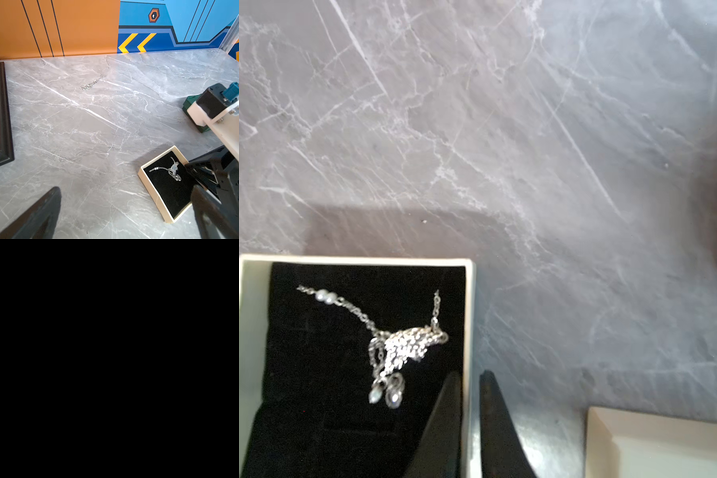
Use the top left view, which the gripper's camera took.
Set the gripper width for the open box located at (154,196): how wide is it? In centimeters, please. 8.1 centimeters
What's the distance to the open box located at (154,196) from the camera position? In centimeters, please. 22.2 centimeters
